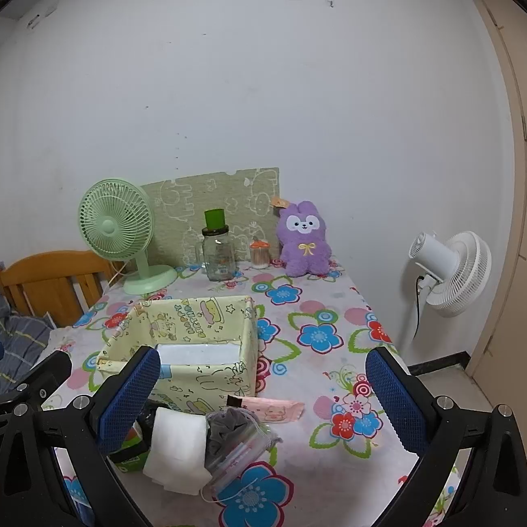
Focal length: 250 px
Between the purple plush rabbit and the green fan, which has the larger pixel column number, counting from the image's left edge: the green fan or the purple plush rabbit?
the purple plush rabbit
Suppose the picture is mirrored top-to-bottom. Is the purple plush rabbit then to the left or right of the green fan?
right
